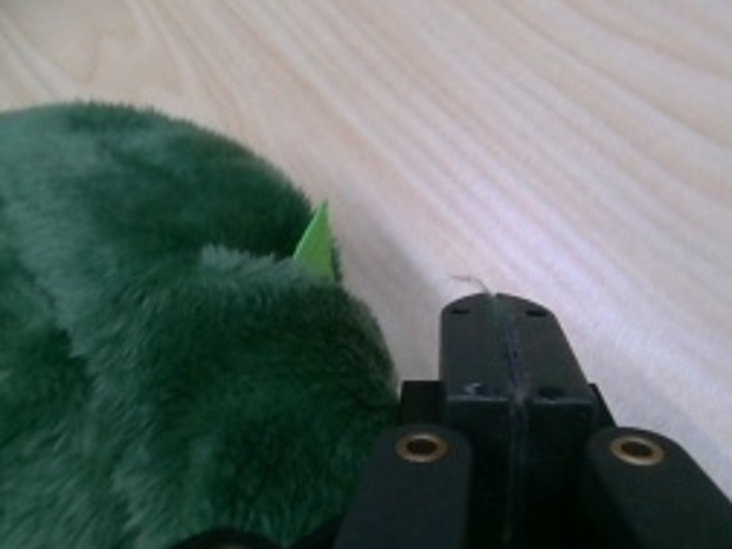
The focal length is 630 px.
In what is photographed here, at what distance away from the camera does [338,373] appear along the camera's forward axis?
0.09 metres

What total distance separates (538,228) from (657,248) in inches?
1.11

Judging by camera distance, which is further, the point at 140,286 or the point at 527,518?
the point at 140,286

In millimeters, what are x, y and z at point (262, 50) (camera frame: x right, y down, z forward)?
(-32, -72, 211)

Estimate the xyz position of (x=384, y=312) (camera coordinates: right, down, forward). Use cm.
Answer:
(0.5, 0.9, 15.1)

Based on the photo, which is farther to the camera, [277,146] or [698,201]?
[277,146]

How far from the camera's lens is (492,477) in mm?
76

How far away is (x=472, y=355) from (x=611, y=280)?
2.70 inches

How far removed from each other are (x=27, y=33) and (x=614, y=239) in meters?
0.23

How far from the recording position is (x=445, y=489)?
0.06 metres

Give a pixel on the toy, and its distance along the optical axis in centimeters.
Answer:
[76, 431], 10.4 centimeters

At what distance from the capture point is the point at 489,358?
85mm

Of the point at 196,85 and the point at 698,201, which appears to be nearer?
the point at 698,201

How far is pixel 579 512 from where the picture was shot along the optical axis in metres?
0.07

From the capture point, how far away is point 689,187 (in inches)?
5.75

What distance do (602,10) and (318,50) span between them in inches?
3.44

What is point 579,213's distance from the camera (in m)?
0.15

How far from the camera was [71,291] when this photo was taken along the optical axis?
0.369ft
